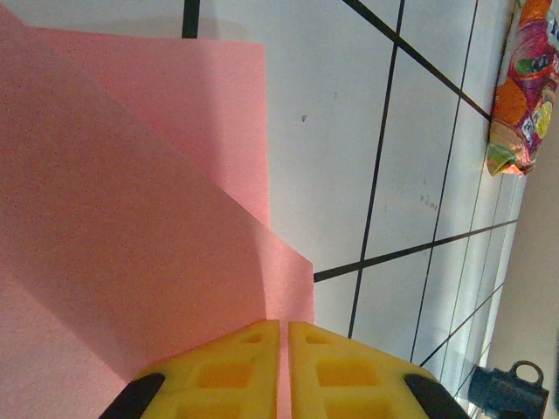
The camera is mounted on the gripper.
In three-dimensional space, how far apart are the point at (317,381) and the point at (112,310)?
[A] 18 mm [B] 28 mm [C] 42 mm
[C]

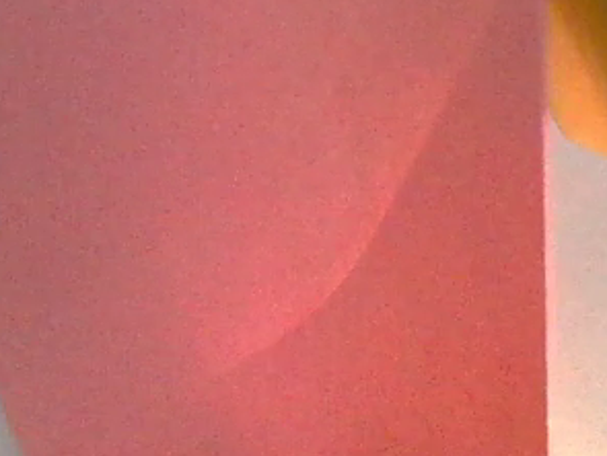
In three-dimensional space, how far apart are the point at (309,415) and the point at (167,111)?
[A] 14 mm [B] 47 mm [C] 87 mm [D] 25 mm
[B]

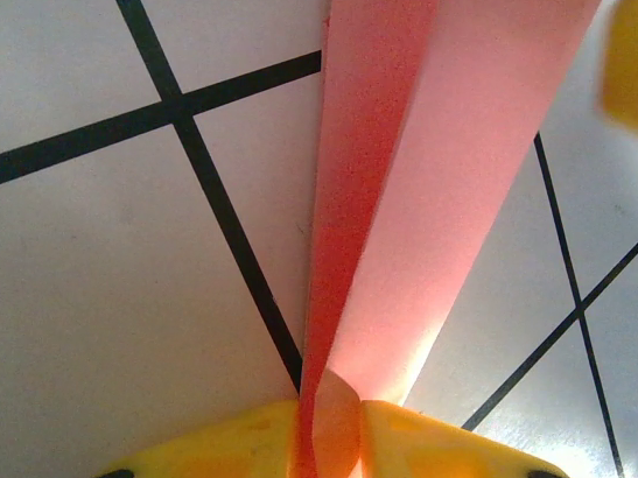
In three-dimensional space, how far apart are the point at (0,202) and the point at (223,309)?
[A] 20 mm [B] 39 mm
[B]

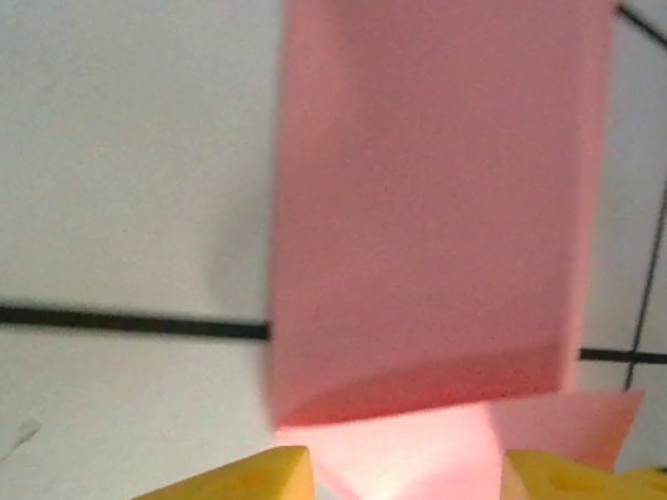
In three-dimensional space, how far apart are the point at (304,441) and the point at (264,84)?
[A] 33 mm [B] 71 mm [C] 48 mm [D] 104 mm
[B]

